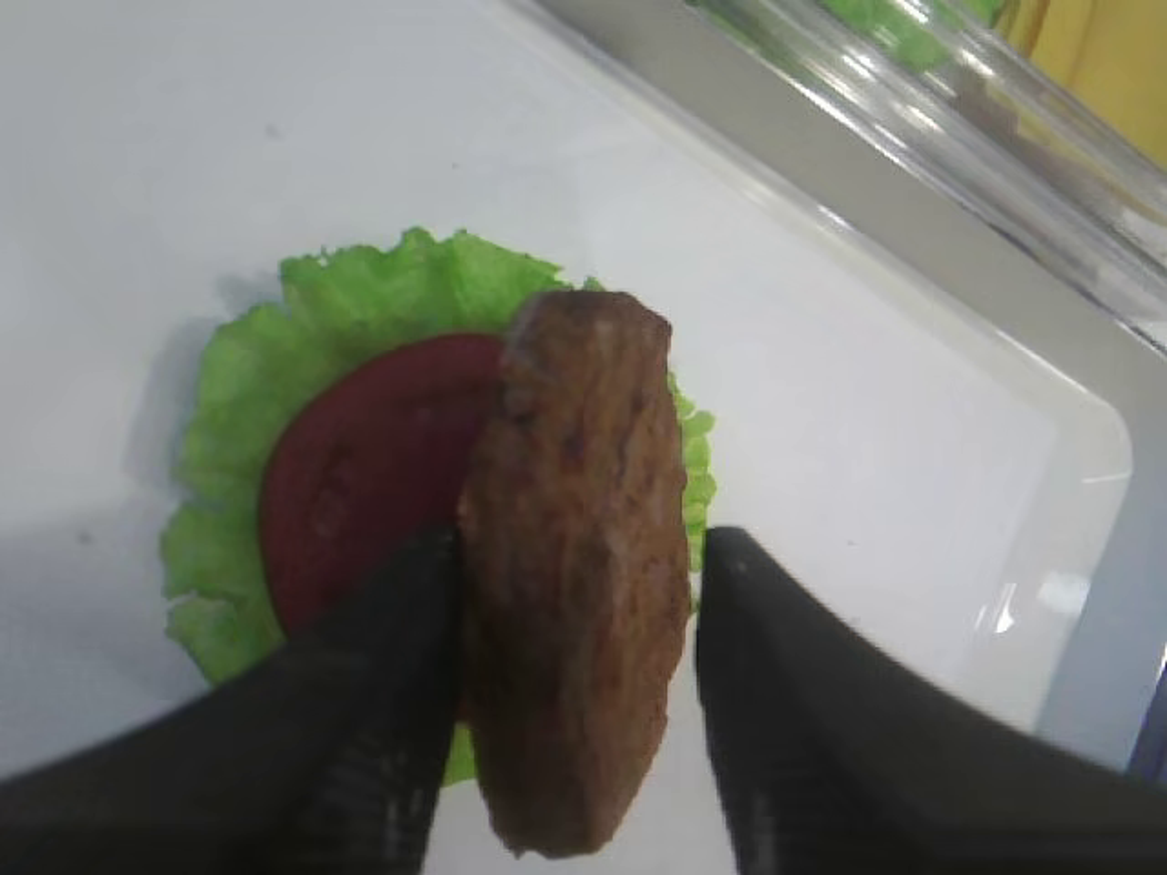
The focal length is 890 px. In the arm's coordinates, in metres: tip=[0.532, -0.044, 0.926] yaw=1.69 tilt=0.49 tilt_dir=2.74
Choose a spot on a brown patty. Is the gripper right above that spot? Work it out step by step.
Brown patty: pixel (573, 593)
Going straight down, the gripper lands at: (585, 592)
Error right in the picture ≈ -0.005 m
Error up in the picture ≈ 0.002 m
Picture right, in the arm's axes = (cos(yaw), sin(yaw)) = (cos(1.69), sin(1.69)) = (-0.119, 0.993)
Picture up, in the arm's axes = (-sin(yaw), cos(yaw)) = (-0.993, -0.119)
Move = error right × picture right + error up × picture up = -0.005 × (-0.119, 0.993) + 0.002 × (-0.993, -0.119) = (-0.001, -0.005) m
Goal = tip + move = (0.532, -0.044) + (-0.001, -0.005) = (0.531, -0.049) m
Distance to move = √((-0.001)² + (-0.005)²) = 0.005 m
Lined up (within 0.02 m)? 0.005 < 0.02, so yes
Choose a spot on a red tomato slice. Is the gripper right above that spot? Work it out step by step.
Red tomato slice: pixel (354, 485)
Going straight down, the gripper lands at: (585, 592)
Error right in the picture ≈ -0.031 m
Error up in the picture ≈ 0.012 m
Picture right, in the arm's axes = (cos(yaw), sin(yaw)) = (cos(1.69), sin(1.69)) = (-0.119, 0.993)
Picture up, in the arm's axes = (-sin(yaw), cos(yaw)) = (-0.993, -0.119)
Move = error right × picture right + error up × picture up = -0.031 × (-0.119, 0.993) + 0.012 × (-0.993, -0.119) = (-0.008, -0.032) m
Goal = tip + move = (0.532, -0.044) + (-0.008, -0.032) = (0.524, -0.076) m
Distance to move = √((-0.008)² + (-0.032)²) = 0.033 m
Lined up (within 0.02 m)? 0.033 ≥ 0.02, so no
